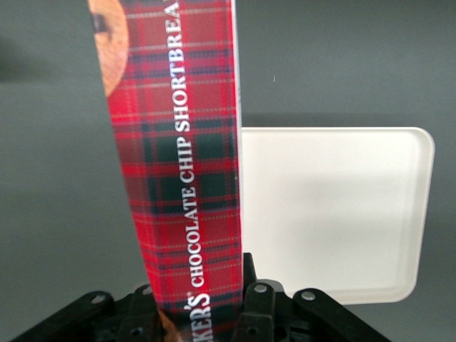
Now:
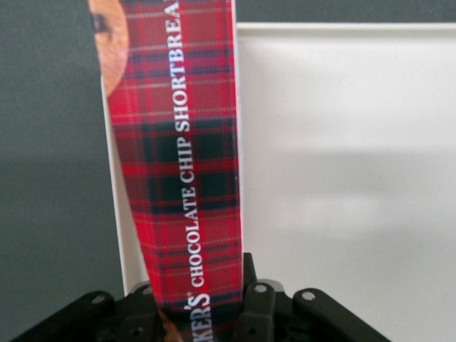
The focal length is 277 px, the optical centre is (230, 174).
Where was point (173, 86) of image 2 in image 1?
moved
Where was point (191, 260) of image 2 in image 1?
moved
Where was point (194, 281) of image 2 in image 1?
moved
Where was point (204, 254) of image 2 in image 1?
moved
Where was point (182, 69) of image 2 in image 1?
moved
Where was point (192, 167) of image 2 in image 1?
moved
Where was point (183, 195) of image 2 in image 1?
moved
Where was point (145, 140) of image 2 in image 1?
moved
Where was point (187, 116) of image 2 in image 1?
moved
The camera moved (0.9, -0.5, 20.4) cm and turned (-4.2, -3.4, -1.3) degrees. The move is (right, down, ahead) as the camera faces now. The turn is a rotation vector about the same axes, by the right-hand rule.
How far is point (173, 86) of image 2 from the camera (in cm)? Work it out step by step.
Same point in image 1: it moved, so can't triangulate
Estimated depth ≈ 6.9 cm
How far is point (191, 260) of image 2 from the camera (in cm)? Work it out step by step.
Same point in image 1: it moved, so can't triangulate
Estimated depth ≈ 8.7 cm
